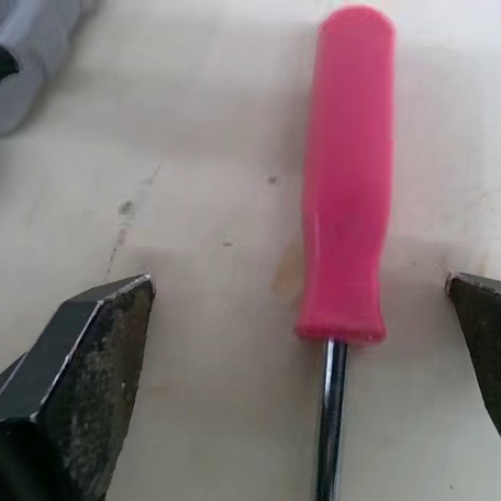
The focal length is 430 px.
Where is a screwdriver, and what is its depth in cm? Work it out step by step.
Pixel: (347, 189)
Opposite edges: (307, 265), (378, 268)
Apparent size = √((378 - 307)² + (268 - 265)²) = 71 px
Physical size ≈ 1.6 cm
Depth = focal length × physical size / apparent size = 430 × 1.6 / 71 = 9.7 cm
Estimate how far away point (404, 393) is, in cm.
9.3
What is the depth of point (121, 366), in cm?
7.7
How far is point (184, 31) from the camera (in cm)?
12.8
